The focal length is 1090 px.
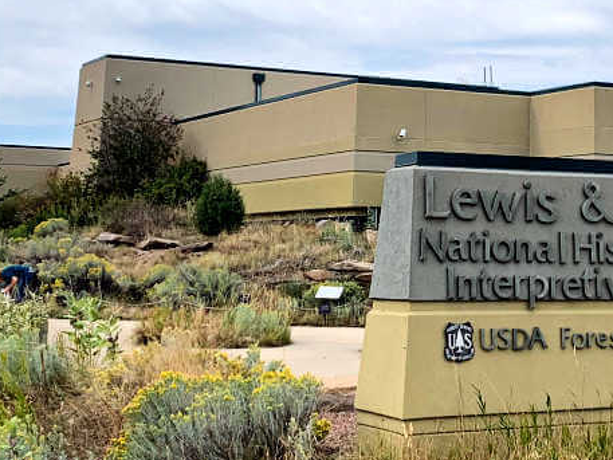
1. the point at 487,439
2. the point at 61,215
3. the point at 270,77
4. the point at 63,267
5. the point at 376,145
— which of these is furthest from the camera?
the point at 270,77

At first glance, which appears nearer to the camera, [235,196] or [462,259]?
[462,259]

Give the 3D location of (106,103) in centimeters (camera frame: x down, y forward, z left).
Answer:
(-507, 4482, 800)

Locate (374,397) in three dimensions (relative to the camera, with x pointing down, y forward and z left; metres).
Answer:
(1.09, 7.06, -0.45)

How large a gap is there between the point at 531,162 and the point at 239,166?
111ft

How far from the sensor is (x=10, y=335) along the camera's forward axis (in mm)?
9870

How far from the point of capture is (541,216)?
7.24 metres

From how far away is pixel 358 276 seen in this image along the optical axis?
23.2 metres

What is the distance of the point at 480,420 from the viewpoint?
6.84 m

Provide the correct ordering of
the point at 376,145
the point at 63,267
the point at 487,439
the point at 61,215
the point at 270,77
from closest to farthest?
1. the point at 487,439
2. the point at 63,267
3. the point at 376,145
4. the point at 61,215
5. the point at 270,77

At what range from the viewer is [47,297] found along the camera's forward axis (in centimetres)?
1940

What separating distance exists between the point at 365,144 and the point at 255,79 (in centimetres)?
1706

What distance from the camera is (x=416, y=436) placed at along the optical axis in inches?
264

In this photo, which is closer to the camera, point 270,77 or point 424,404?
point 424,404

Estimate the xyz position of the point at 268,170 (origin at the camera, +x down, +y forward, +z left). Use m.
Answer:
(-2.08, 38.82, 1.29)

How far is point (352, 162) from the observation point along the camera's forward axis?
34156mm

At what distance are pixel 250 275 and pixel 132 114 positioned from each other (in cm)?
2193

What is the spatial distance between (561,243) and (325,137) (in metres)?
28.6

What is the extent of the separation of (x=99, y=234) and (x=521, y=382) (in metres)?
27.9

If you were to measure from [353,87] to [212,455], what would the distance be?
28.5 m

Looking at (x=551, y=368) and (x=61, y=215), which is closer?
(x=551, y=368)

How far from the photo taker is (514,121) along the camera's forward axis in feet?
119

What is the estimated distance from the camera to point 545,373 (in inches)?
281
